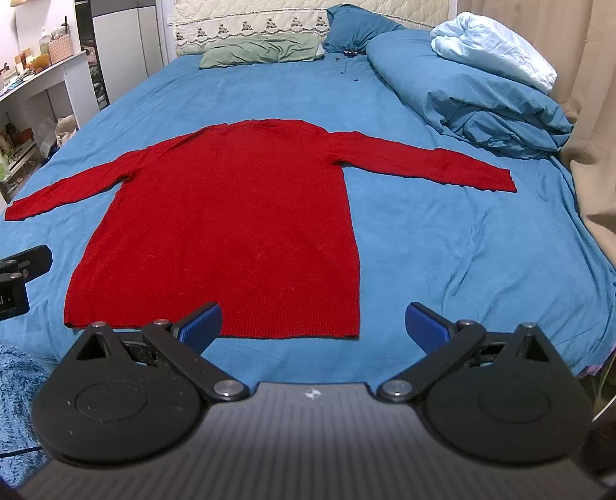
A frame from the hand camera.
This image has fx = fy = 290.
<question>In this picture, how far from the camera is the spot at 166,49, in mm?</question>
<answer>1442 millimeters</answer>
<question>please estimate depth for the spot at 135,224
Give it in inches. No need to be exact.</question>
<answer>16 inches</answer>
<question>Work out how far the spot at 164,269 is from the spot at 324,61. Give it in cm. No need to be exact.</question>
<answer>132 centimeters</answer>
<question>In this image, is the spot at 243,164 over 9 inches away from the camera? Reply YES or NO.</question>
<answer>YES</answer>
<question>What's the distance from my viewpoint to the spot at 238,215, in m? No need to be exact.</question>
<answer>0.42 meters</answer>
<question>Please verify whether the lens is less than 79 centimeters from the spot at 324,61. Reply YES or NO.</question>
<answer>NO</answer>
